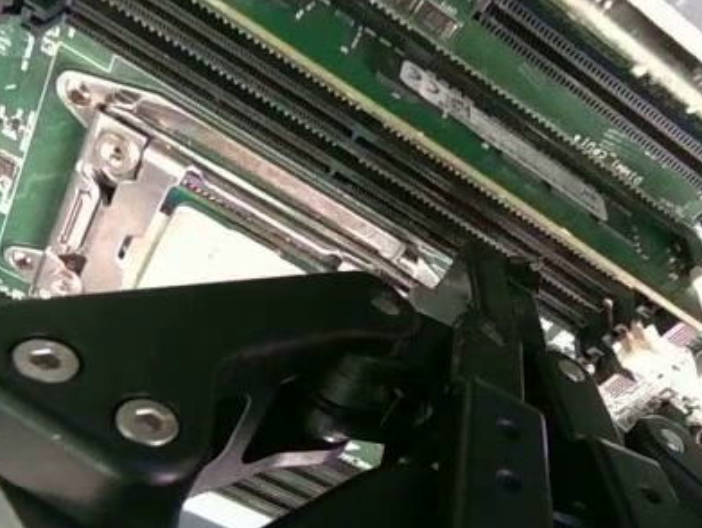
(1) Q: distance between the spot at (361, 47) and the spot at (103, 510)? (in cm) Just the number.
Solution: 8.7
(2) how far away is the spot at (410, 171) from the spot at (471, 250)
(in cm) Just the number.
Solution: 2.1
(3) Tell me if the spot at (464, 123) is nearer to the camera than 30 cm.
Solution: yes
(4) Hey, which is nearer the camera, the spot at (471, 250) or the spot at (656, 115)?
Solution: spot at (656, 115)
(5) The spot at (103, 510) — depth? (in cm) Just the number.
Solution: 7.0
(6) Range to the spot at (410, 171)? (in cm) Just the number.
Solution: 15.4
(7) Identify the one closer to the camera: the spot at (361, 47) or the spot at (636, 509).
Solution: spot at (636, 509)
